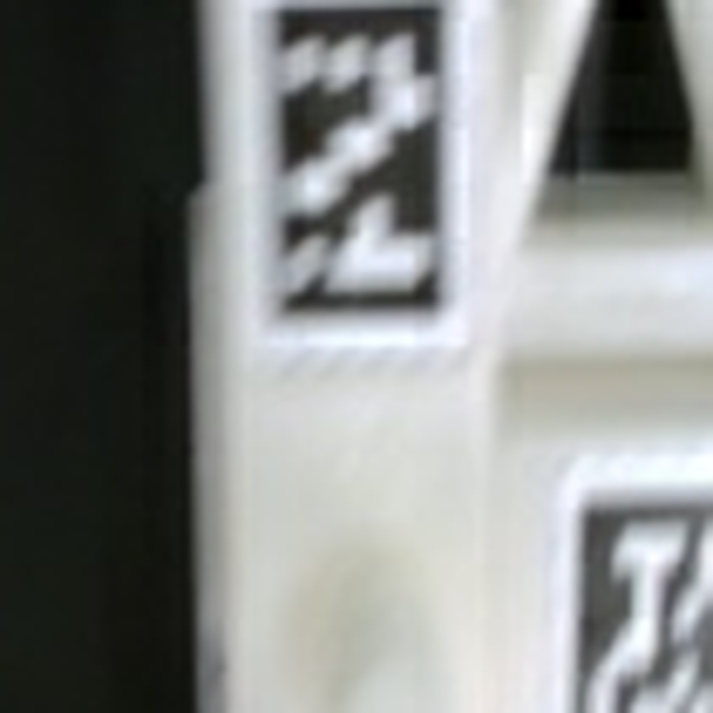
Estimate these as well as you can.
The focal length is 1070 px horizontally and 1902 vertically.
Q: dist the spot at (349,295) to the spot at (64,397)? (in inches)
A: 4.5 inches.
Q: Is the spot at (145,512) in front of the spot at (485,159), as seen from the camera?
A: No.
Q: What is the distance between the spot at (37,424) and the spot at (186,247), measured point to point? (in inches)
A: 1.5 inches.
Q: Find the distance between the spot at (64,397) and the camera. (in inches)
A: 8.5 inches.
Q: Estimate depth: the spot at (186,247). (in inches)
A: 8.5 inches.
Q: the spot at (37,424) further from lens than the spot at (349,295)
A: Yes.
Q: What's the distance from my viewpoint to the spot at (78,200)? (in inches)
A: 8.3 inches.
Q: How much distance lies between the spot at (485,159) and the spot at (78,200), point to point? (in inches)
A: 4.5 inches.
